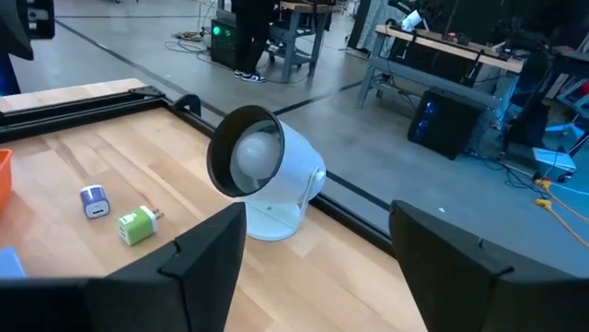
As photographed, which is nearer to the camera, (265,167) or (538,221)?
(265,167)

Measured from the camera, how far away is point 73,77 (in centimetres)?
266.3

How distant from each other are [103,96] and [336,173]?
1.679 m

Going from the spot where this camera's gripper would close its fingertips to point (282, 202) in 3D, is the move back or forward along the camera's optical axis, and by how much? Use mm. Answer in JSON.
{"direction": "forward", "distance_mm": 285}

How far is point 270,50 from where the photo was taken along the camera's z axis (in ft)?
11.843

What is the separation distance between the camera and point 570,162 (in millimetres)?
2622

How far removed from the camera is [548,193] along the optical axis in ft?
8.056

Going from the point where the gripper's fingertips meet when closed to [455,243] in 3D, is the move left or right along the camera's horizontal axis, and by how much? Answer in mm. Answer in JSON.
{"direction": "right", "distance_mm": 29}

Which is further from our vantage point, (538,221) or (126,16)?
(126,16)

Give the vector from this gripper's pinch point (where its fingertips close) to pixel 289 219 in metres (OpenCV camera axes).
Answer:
(-0.016, 0.066, 0.344)

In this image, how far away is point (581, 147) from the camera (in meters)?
2.887

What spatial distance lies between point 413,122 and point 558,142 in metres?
1.604

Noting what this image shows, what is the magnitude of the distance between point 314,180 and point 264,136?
0.087 m

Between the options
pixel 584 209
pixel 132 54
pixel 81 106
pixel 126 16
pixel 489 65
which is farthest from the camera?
pixel 126 16

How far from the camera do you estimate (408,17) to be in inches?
107.68

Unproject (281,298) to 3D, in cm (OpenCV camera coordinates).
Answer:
(-1.4, 16.1, 35.8)

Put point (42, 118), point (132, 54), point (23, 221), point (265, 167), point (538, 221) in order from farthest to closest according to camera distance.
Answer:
point (132, 54) → point (538, 221) → point (42, 118) → point (23, 221) → point (265, 167)

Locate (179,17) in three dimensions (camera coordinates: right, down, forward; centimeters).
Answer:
(-195.6, -249.6, 510.1)

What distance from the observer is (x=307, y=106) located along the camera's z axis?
3073mm

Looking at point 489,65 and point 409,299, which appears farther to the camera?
point 489,65

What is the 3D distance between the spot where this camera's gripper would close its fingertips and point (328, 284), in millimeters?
310

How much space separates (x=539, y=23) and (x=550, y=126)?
1.017 m

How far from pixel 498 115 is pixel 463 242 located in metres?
3.362

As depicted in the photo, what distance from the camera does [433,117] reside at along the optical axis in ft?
8.683

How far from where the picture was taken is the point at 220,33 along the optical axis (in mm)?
3492

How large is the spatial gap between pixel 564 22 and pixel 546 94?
0.635 m

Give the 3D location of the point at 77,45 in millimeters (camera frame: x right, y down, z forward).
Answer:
(-2410, -1320, 3320)
